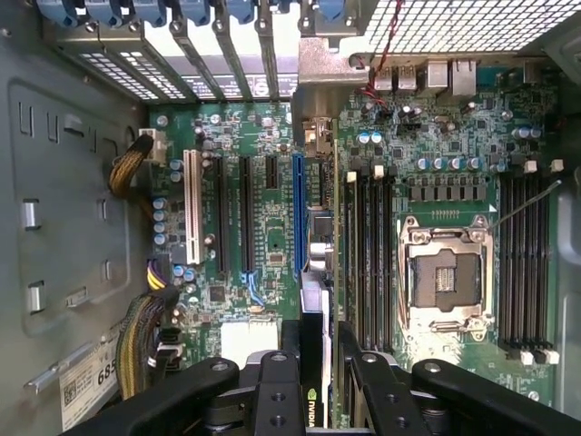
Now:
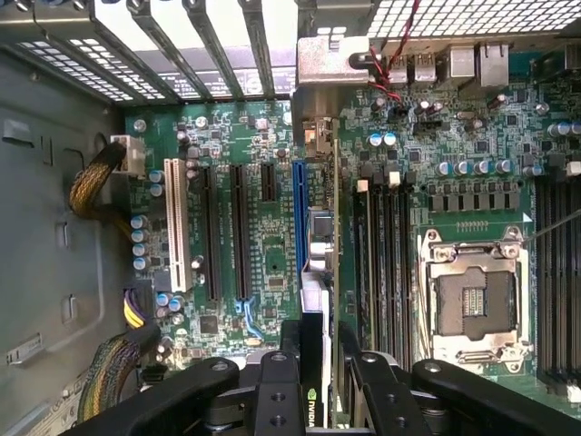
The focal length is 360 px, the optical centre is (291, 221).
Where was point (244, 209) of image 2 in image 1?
[251, 195]
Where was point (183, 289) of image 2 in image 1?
[197, 261]
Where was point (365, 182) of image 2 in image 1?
[354, 173]
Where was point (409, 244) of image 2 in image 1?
[391, 229]
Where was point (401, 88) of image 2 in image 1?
[387, 94]
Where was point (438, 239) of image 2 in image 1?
[415, 224]
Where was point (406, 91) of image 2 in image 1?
[391, 97]
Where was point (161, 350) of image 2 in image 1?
[176, 313]
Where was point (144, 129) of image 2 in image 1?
[166, 124]
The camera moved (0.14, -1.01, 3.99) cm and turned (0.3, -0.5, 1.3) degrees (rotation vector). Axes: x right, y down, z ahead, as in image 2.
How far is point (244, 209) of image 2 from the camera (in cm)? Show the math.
Same point in image 1: (251, 195)
Lens distortion: small
Corrected for the turn = (251, 195) rotated by (-0.3, 0.5, -1.3) degrees = (254, 198)
Shift in y = 198 - 209 = -11 px
Pixels from centre = 198 - 221 = -23 px
Depth = (focal length * move down - pixels from centre * move ahead) / shift = (360 * (-1.01) - (-23) * 3.99) / (-11) = (-363.6 - (-91.77)) / (-11) = -271.83 / (-11) = 24.7 cm
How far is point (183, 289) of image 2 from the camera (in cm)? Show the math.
Same point in image 1: (197, 261)
Lens distortion: small
Corrected for the turn = (197, 261) rotated by (-0.3, 0.5, -1.3) degrees = (201, 265)
Shift in y = 265 - 289 = -24 px
Pixels from centre = 265 - 221 = 44 px
Depth = (focal length * move down - pixels from centre * move ahead) / shift = (360 * (-1.01) - 44 * 3.99) / (-24) = (-363.6 - 175.56) / (-24) = -539.16 / (-24) = 22.5 cm
